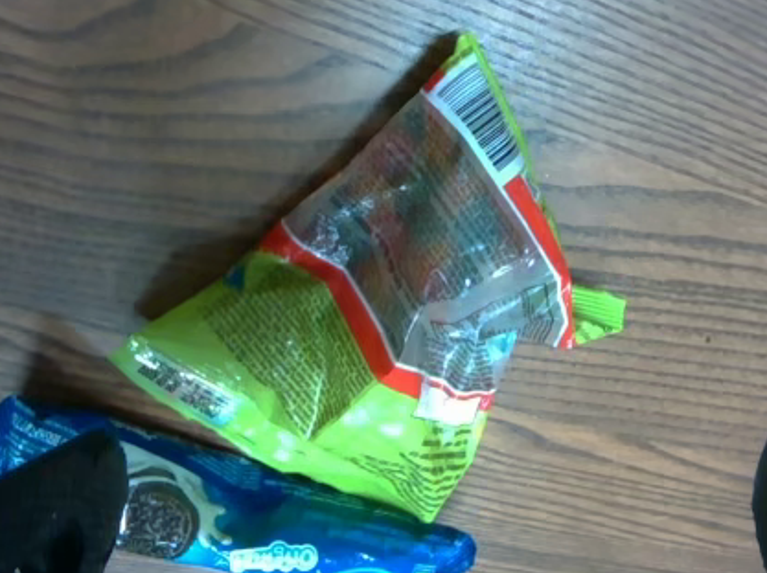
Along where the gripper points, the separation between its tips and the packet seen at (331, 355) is 9.5 centimeters.
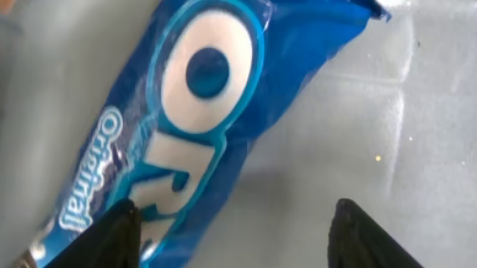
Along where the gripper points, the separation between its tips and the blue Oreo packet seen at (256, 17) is 1.4 centimeters.
